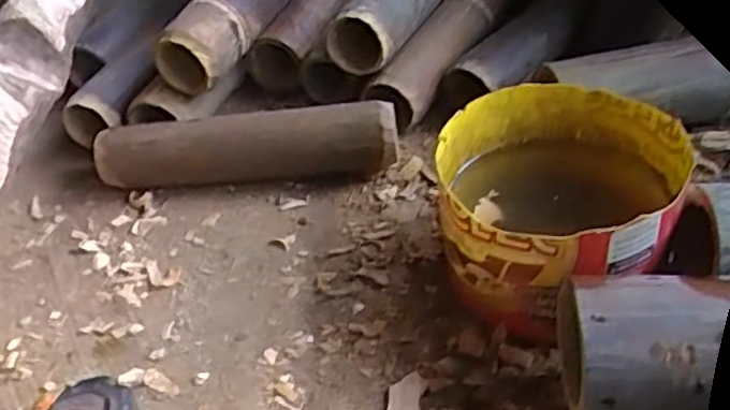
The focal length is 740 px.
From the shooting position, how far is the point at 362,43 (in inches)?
23.37

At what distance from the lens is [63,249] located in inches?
22.40

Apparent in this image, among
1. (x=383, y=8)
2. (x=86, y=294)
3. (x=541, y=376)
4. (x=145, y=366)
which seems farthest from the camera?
(x=383, y=8)

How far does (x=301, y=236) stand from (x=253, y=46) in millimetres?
203

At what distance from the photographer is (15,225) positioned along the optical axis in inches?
23.32

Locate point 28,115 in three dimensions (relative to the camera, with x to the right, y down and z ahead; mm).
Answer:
(-271, -72, 593)

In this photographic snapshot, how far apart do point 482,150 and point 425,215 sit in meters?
0.070

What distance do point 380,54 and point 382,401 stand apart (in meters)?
0.282

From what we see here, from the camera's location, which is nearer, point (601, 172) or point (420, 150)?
point (601, 172)

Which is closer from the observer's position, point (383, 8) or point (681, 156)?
point (681, 156)

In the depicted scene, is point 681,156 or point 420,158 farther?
point 420,158

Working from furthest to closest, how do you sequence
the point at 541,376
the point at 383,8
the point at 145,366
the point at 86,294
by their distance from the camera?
the point at 383,8
the point at 86,294
the point at 145,366
the point at 541,376

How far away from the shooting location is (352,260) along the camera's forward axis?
1.718 ft

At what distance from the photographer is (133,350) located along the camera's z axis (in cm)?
48.6

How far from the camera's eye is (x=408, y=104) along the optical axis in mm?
593

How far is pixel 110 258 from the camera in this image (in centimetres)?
55.4

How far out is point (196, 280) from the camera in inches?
20.79

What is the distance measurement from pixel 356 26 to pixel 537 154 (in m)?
0.181

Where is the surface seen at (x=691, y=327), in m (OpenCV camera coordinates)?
(0.154, 0.058, 0.347)

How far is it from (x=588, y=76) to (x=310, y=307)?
261mm

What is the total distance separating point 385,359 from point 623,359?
0.513ft

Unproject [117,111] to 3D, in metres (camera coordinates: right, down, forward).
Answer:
(-0.213, -0.081, 0.633)

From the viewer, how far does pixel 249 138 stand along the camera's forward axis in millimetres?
570
